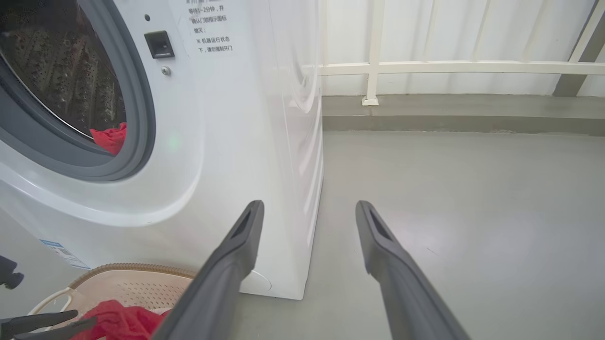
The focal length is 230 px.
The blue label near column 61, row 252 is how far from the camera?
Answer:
I'd say 0.518 meters.
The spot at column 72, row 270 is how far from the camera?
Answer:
I'd say 0.598 meters.
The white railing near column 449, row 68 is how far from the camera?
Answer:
I'd say 0.988 meters.
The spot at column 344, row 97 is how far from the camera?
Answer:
I'd say 1.193 meters.
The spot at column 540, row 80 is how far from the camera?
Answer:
I'd say 1.036 meters.
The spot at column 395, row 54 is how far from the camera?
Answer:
I'd say 1.032 meters.
